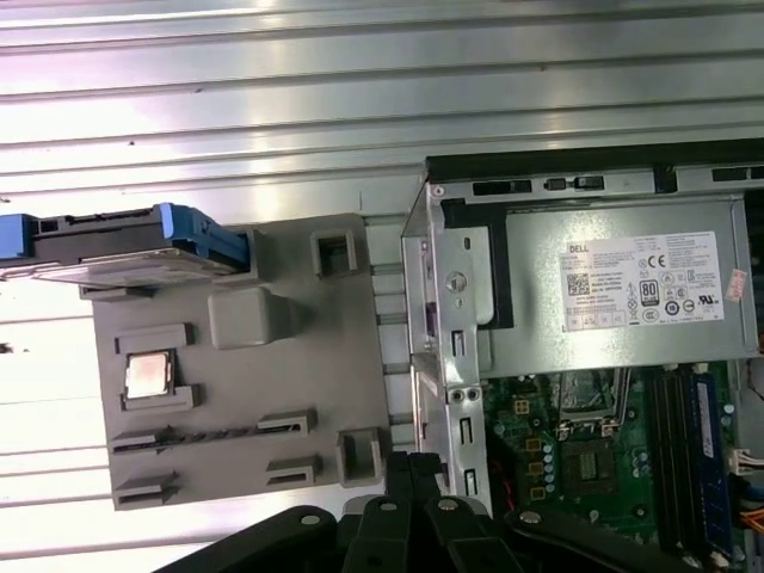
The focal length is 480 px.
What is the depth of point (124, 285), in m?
0.326
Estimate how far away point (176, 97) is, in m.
0.383
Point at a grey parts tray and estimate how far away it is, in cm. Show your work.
Pixel: (279, 411)
Endpoints: (101, 380), (378, 346)
Size in the image = sqrt((378 - 101)**2 + (380 - 346)**2) = 279 px
Actual size ~ 21.6 cm
Depth = focal length * actual size / size in the image = 480 * 21.6 / 279 = 37.2 cm
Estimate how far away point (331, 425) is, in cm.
36.7
